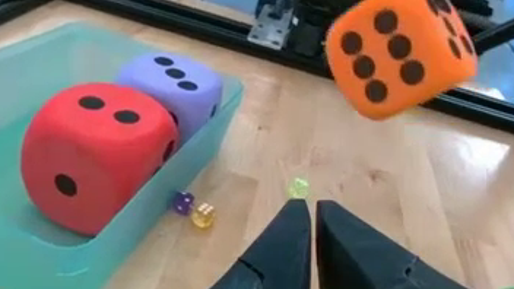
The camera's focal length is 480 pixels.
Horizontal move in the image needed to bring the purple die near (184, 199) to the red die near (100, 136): left.
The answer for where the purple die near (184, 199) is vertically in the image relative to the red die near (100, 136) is down.
